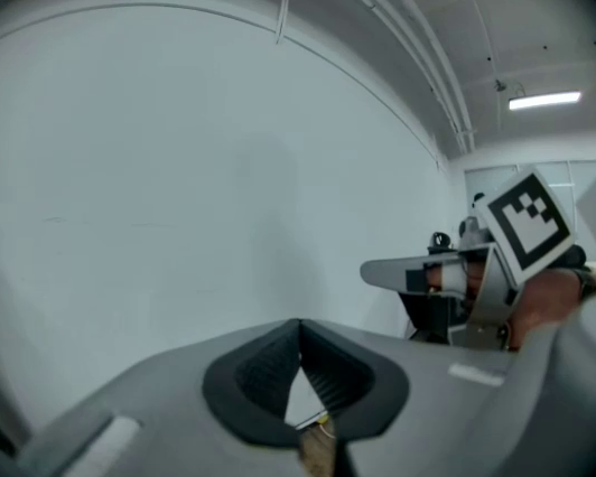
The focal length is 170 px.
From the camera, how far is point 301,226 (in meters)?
0.641

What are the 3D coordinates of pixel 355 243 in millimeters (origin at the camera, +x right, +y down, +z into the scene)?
(290, 26, 827)

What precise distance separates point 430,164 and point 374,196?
1.578 metres

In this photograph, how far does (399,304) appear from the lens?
1187 mm

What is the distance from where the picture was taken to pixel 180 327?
408 mm

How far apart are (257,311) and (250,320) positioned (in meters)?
0.039

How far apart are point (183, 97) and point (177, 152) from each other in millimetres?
207

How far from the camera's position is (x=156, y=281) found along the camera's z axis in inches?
14.75

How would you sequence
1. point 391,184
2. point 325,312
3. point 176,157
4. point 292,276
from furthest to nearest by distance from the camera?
point 391,184, point 325,312, point 292,276, point 176,157

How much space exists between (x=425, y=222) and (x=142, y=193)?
2.029 m

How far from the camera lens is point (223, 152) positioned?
47.4 centimetres

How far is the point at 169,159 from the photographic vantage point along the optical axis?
0.386 m

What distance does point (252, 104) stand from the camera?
516mm

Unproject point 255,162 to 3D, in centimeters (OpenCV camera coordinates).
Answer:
(-14.2, -25.8, 53.5)

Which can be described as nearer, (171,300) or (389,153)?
(171,300)

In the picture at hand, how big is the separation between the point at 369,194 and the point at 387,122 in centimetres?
73.4

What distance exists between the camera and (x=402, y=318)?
125.5 cm

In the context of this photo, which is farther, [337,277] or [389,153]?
[389,153]

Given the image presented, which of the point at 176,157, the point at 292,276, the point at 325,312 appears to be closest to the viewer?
the point at 176,157

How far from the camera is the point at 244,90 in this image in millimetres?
495

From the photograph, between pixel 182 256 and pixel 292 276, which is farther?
pixel 292 276

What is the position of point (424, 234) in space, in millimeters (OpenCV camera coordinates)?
(1237, -35, 1450)

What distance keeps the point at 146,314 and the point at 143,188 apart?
350mm
